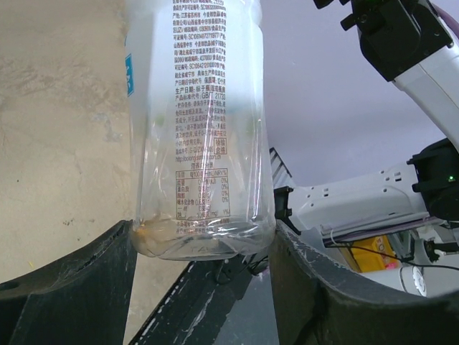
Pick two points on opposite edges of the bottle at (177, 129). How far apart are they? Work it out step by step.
Physical size ≈ 5.5 cm
Opposite edges: (130, 131), (265, 127)
Apparent size = sqrt((265 - 130)^2 + (131 - 127)^2) = 135 px
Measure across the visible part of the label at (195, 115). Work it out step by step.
Physical size ≈ 1.9 cm
Opposite edges: (175, 116), (225, 115)
Apparent size = sqrt((225 - 175)^2 + (116 - 115)^2) = 50 px
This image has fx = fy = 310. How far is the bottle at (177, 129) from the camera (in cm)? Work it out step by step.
Distance = focal length * physical size / apparent size = 310 * 5.5 / 135 = 12.6 cm
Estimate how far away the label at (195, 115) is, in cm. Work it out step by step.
Distance = focal length * physical size / apparent size = 310 * 1.9 / 50 = 11.8 cm
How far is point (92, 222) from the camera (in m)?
0.436
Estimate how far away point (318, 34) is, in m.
0.648
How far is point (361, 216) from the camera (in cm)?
47.7
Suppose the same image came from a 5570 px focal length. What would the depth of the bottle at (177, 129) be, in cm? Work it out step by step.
Distance = focal length * physical size / apparent size = 5570 * 5.5 / 135 = 226.9 cm
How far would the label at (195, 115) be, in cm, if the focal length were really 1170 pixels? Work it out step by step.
Distance = focal length * physical size / apparent size = 1170 * 1.9 / 50 = 44.5 cm
